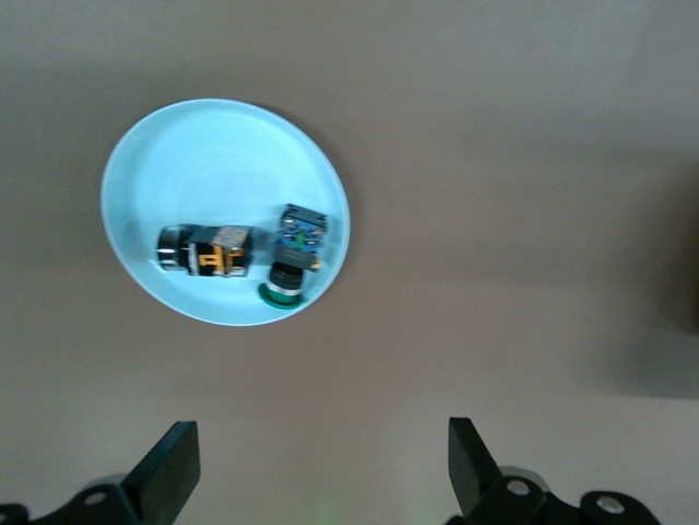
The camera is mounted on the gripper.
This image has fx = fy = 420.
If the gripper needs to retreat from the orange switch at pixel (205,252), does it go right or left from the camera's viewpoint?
Right
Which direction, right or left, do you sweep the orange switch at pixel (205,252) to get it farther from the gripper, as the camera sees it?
Left
